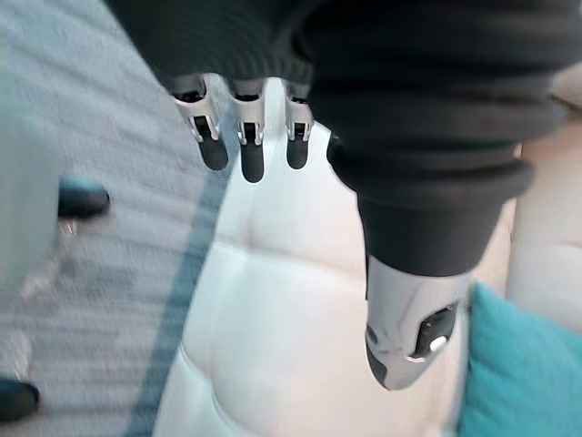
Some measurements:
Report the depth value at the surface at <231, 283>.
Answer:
I'd estimate 39.3 cm.
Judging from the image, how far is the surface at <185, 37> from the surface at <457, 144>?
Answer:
Roughly 6.3 cm in a straight line.
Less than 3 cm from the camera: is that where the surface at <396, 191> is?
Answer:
no
